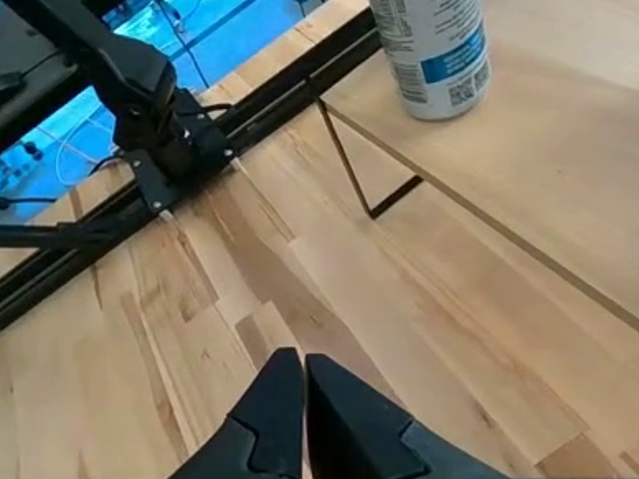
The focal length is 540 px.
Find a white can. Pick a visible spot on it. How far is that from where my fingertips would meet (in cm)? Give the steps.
Where the fingertips would meet: pixel (315, 371), depth ~ 10.9 cm
White can: pixel (426, 12), depth ~ 29.5 cm
Forward = object depth - fingertip depth = 29.5 - 10.9 = 18.6 cm
Right of the fingertips ~ 8.0 cm
Down from the fingertips ~ -16.7 cm
Straight-line distance = sqrt(forward**2 + right**2 + down**2) = sqrt(18.6**2 + 8.0**2 + (-16.7)**2) = 26.2 cm
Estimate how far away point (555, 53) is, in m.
0.333
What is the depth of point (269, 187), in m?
0.617
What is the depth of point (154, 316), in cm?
58.3
